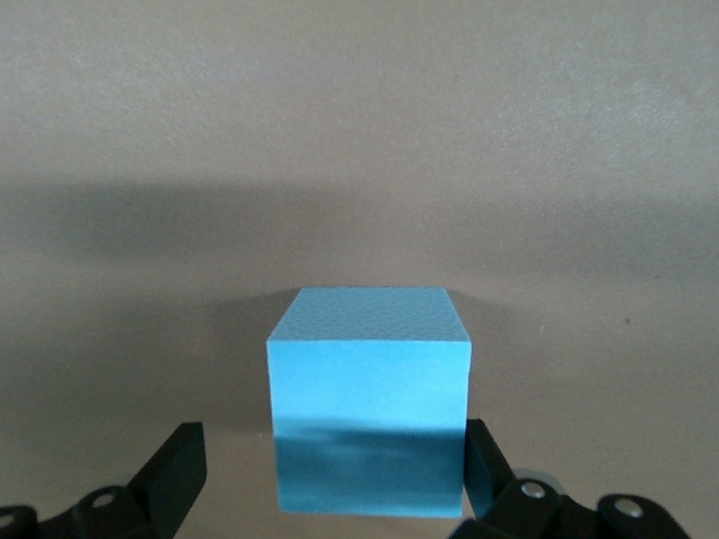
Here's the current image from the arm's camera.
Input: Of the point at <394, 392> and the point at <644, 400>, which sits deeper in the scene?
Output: The point at <644, 400>
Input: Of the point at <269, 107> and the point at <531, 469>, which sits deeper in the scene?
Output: The point at <531, 469>
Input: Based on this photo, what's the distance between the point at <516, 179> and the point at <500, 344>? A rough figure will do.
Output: Roughly 7 cm
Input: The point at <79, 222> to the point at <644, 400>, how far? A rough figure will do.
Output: Roughly 25 cm
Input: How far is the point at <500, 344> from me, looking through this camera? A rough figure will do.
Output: Roughly 18 cm
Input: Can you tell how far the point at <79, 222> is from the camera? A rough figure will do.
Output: Roughly 18 cm
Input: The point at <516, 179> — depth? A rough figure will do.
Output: Roughly 17 cm
